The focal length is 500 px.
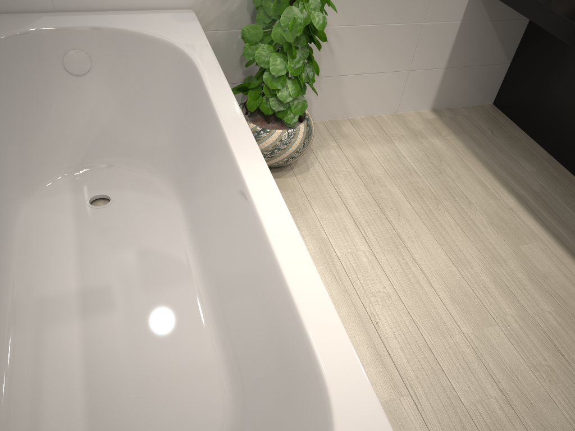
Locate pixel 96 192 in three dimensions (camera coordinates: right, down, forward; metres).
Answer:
(-0.84, -0.03, 2.19)

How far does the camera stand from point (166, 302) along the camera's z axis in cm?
179

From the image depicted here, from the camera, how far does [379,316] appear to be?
190cm

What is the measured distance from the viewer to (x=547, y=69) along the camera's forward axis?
110 inches

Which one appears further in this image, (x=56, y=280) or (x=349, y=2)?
(x=349, y=2)

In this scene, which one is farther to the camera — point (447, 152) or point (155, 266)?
point (447, 152)

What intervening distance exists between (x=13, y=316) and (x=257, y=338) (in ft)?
3.02

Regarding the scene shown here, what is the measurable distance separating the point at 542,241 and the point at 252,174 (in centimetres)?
160

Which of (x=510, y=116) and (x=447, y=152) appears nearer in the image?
(x=447, y=152)

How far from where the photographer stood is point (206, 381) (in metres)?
1.58

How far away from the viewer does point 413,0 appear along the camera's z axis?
8.29ft

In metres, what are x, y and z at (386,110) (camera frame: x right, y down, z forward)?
(0.59, -0.53, 2.97)

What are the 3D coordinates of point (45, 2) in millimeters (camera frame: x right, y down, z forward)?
(-967, -787, 1990)

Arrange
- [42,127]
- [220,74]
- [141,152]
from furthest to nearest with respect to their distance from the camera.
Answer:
[141,152], [42,127], [220,74]

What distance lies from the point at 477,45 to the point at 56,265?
97.2 inches

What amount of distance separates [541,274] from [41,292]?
6.58 ft

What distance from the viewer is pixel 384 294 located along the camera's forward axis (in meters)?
1.98

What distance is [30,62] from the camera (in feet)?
6.36

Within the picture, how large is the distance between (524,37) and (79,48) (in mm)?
2426

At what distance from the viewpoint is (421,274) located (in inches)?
81.9

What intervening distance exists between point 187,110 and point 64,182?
2.31 ft

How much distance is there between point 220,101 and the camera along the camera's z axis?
1.65m

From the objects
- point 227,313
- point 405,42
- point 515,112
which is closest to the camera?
point 227,313
